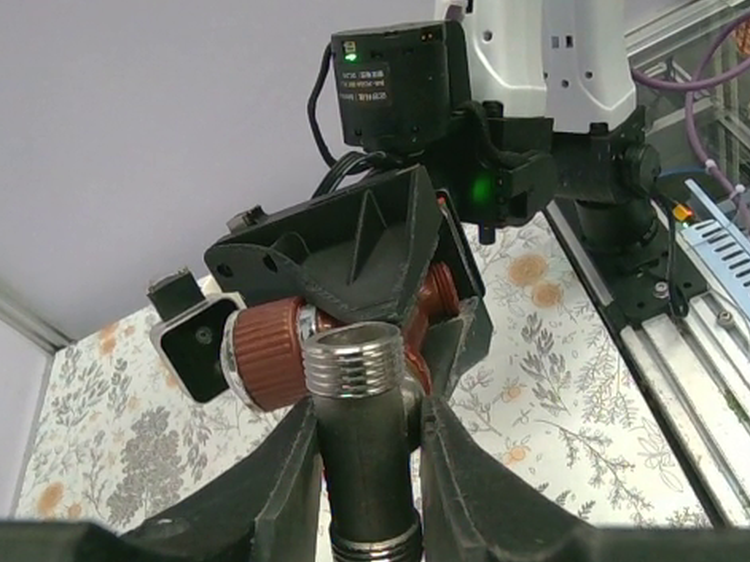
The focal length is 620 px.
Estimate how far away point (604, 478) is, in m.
0.462
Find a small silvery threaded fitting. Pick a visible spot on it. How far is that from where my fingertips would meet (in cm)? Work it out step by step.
Where the fingertips would meet: pixel (369, 407), depth ≈ 14.9 cm
Small silvery threaded fitting: pixel (352, 362), depth ≈ 11.9 cm
Ahead = object depth - fingertip depth = 11.9 - 14.9 = -3.0 cm
Right of the fingertips ≈ -0.3 cm
Down from the fingertips ≈ -1.2 cm
Total distance = sqrt(ahead^2 + right^2 + down^2) = sqrt((-3.0)^2 + (-0.3)^2 + (-1.2)^2) = 3.2 cm
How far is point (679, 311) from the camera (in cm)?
50.1
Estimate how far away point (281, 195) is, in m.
0.846
